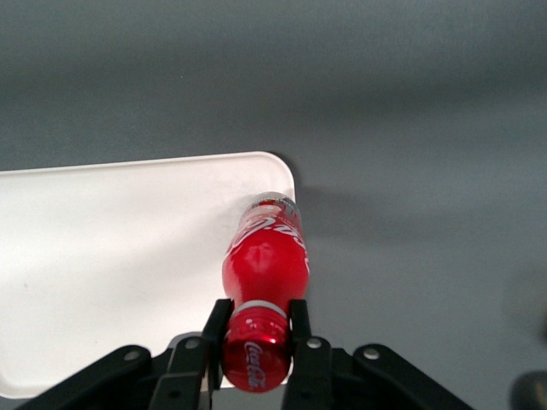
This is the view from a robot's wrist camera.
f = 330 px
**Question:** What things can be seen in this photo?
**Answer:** A red Coca-Cola bottle, a pale tray, a grey surface and a black gripper are in view.

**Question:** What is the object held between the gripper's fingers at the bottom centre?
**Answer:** It is a red Coca-Cola bottle.

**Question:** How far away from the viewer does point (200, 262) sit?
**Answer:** 35.1 cm.

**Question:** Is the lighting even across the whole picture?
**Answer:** No, there are soft shadows and some parts are brighter than others.

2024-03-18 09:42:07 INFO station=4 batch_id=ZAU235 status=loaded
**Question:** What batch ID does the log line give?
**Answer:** ZAU235

